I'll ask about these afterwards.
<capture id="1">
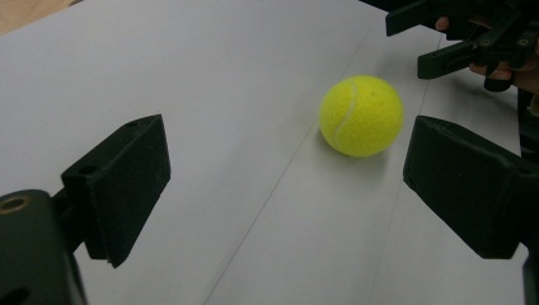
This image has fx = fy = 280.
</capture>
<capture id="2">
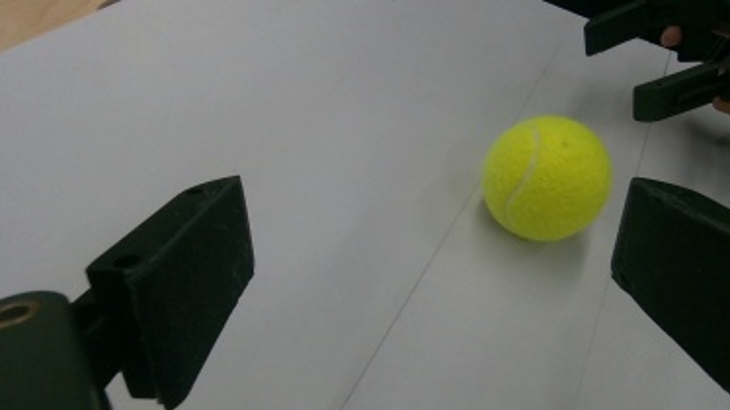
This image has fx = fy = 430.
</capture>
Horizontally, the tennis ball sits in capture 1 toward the right.
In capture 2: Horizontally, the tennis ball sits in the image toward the right.
